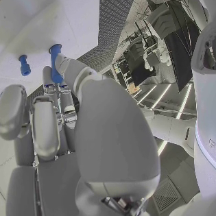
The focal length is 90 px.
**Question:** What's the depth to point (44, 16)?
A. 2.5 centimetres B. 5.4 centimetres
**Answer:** B. 5.4 centimetres

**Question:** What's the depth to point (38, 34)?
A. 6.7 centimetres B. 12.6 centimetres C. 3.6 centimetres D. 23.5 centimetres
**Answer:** A. 6.7 centimetres

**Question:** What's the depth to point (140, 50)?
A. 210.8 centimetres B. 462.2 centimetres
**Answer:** A. 210.8 centimetres

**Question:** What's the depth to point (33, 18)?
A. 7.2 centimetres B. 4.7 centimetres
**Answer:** B. 4.7 centimetres

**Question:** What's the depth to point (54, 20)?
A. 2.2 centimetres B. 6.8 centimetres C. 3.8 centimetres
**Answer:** B. 6.8 centimetres

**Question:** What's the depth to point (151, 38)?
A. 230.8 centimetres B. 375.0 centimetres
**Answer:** A. 230.8 centimetres

